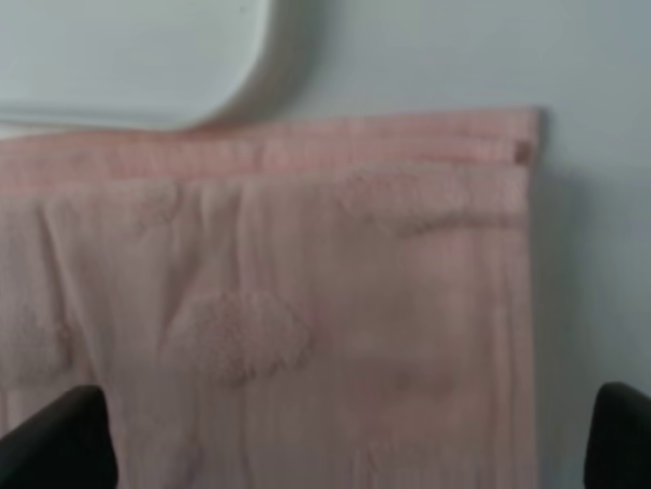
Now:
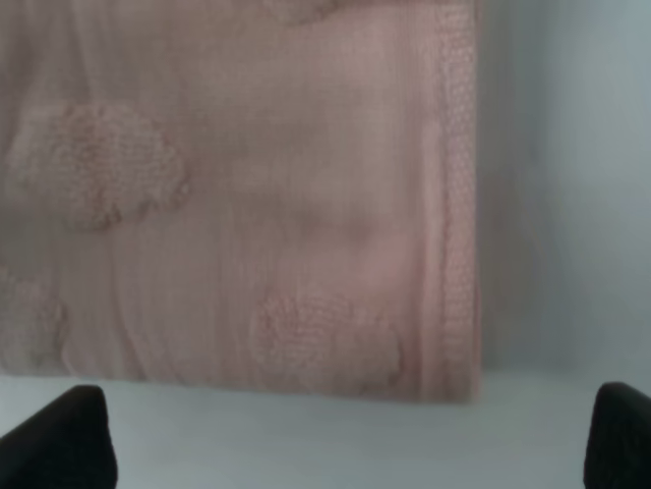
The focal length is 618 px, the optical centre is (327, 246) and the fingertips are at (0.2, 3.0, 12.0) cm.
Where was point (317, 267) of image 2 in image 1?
[410, 414]
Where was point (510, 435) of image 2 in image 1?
out of view
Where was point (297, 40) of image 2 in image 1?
[400, 249]
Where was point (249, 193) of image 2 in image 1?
[358, 356]
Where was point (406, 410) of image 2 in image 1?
out of view
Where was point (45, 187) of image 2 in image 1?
[197, 352]
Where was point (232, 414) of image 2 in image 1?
out of view
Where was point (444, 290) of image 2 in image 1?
[512, 433]
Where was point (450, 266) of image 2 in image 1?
[516, 413]
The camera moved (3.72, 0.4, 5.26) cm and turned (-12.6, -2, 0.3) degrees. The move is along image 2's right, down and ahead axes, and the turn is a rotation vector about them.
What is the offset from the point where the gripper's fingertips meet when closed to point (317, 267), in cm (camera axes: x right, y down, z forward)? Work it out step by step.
Match in image 1: (410, 414)
Lens distortion: small
With the camera's turn undone = (410, 414) rotated by (12.6, 2, -0.3) degrees = (429, 274)
Parallax in x = 429 - 317 = 112 px
Pixels from centre = 429 - 327 = 102 px
Depth = (focal length · move right - pixels from centre · move ahead) / parallax = (618 · 3.72 - 102 · 5.26) / 112 = (2298.96 - 536.52) / 112 = 1762.44 / 112 = 15.7 cm
Right of the camera = (x - centre x) · depth / focal length = (317 - 327) · 15.7 / 618 = -0.3 cm
Down from the camera = (y - centre y) · depth / focal length = (267 - 246) · 15.7 / 618 = 0.5 cm
Offset = (right, down, depth) - fingertips = (-0.3, 0.5, 15.7) - (0.2, 3.0, 12.0) = (-0.5, -2.5, 3.7) cm
Between the fingers? no
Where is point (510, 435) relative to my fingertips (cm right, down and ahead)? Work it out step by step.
Match in image 1: out of view, so can't triangulate
Depth by eye ≈ 16.3 cm
Right of the camera = (x - centre x) · depth / focal length = (510 - 327) · 16.3 / 618 = 4.8 cm
Down from the camera = (y - centre y) · depth / focal length = (435 - 246) · 16.3 / 618 = 5.0 cm
Offset = (right, down, depth) - fingertips = (4.8, 5.0, 16.3) - (0.2, 3.0, 12.0) = (4.6, 2.0, 4.3) cm
Between the fingers? no
